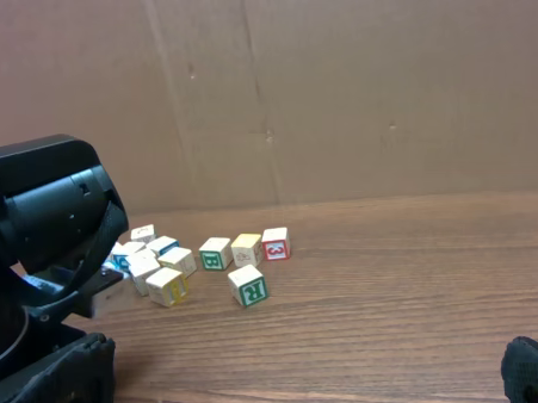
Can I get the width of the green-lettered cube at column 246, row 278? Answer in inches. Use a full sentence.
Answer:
The width across the green-lettered cube at column 246, row 278 works out to 1.4 in.
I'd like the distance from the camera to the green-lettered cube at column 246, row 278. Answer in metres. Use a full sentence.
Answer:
The green-lettered cube at column 246, row 278 has a depth from the camera of 0.408 m.
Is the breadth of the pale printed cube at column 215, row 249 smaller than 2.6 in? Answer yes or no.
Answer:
yes
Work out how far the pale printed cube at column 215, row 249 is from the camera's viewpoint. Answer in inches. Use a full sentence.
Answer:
The pale printed cube at column 215, row 249 appears at a camera distance of 18.8 in.
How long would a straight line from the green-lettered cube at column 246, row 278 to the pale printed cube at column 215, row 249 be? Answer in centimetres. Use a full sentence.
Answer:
The straight-line distance between the green-lettered cube at column 246, row 278 and the pale printed cube at column 215, row 249 is 8.9 cm.
